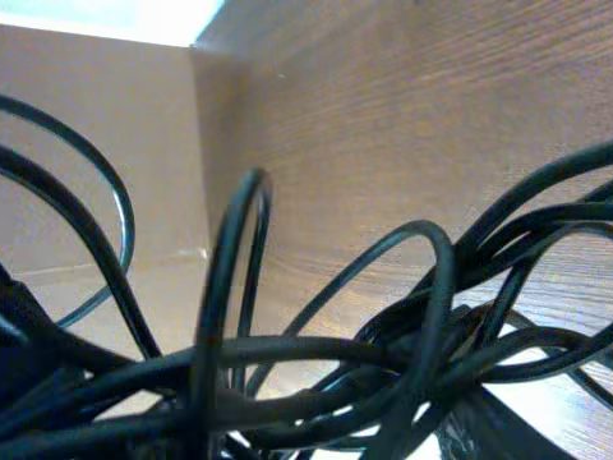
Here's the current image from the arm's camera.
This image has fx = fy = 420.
Seen from the camera, the spot at (567,381) lies at a depth of 9.9 in.
The depth at the spot at (560,23) is 9.3 in.
The 3D distance between the spot at (567,381) and the spot at (196,418) comes to 10.5 in.
When the spot at (580,291) and the spot at (128,176) are compared by distance to the camera, the closer is the spot at (580,291).
Looking at the spot at (181,128) and the spot at (593,146), what sits nearer the lens is the spot at (593,146).
From the spot at (580,291) to the spot at (181,128) it is 30.7 in.
From the lens, the spot at (196,418) is about 2.9 in away.
